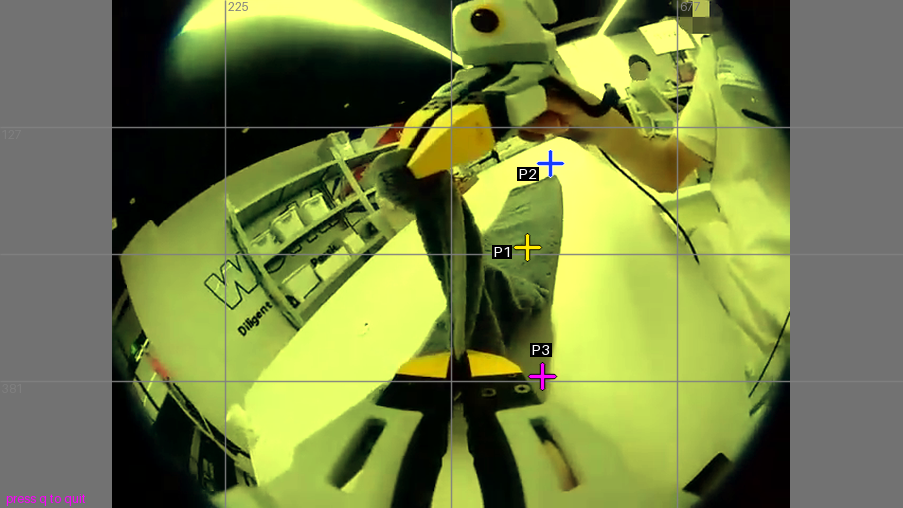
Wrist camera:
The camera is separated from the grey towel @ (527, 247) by 384 millimetres.
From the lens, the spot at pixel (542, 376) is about 170 millimetres away.
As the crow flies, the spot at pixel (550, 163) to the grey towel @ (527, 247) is 704 millimetres.
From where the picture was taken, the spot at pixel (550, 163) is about 884 millimetres away.
